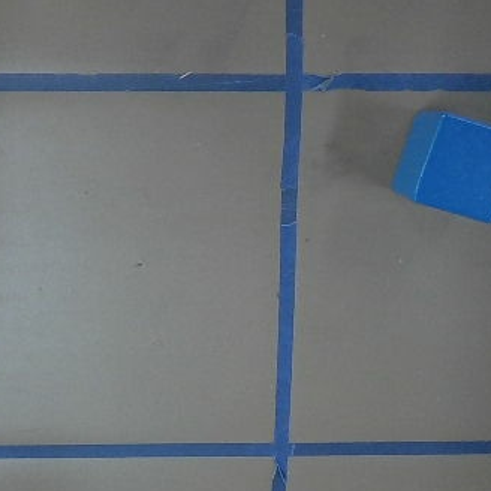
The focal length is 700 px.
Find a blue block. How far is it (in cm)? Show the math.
Position in the image: (458, 162)
Edges: (444, 210), (472, 122)
Size in pixels = √((472 − 444)² + (210 − 122)²) = 92 px
Real size ≈ 4.8 cm
Depth = focal length × real size ÷ size in pixels = 700 × 4.8 ÷ 92 = 36.5 cm
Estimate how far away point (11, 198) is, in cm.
42.2
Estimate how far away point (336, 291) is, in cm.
44.3
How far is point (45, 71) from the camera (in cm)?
40.3
